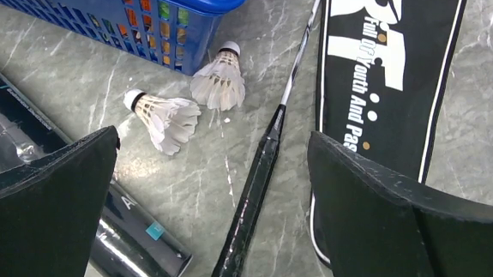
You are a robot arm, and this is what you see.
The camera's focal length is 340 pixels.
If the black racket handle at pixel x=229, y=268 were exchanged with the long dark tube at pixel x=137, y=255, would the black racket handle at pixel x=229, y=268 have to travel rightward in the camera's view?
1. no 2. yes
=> 1
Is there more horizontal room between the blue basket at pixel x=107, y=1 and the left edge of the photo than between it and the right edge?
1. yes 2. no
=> 2
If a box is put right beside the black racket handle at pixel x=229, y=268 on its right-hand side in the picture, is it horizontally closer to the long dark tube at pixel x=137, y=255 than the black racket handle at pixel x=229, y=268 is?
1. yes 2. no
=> 2
